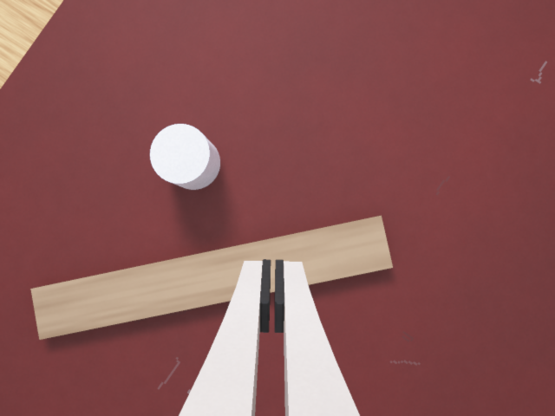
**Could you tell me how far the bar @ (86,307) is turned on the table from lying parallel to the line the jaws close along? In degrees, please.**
13

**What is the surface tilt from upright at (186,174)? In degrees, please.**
90

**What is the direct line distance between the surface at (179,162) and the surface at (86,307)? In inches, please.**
2.6

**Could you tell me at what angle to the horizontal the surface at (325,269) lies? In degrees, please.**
0

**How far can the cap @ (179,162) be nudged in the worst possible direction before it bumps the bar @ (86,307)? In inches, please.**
0.9

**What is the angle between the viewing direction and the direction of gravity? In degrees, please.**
5

